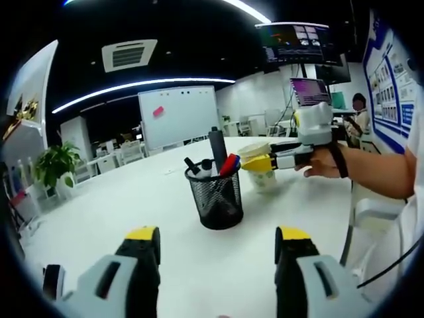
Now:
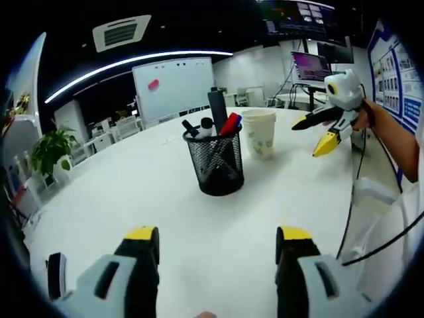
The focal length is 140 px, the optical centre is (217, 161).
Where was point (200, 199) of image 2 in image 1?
[201, 232]
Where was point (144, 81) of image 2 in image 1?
[149, 108]
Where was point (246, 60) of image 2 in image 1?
[247, 87]
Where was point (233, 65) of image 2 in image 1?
[236, 92]
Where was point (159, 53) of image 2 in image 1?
[165, 79]
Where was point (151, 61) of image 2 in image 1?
[156, 87]
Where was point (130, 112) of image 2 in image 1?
[135, 136]
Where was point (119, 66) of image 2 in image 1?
[126, 89]
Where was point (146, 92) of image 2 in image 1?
[150, 118]
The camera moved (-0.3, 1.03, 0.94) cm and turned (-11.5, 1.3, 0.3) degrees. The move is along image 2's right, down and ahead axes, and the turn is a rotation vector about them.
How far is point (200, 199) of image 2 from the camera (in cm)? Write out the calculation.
Match in image 1: (201, 232)
Lens distortion: too large to triangulate
Depth by eye ≈ 21.7 cm
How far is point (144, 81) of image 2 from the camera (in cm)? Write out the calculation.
Match in image 1: (149, 108)
Lens distortion: too large to triangulate
Depth by eye ≈ 102.3 cm
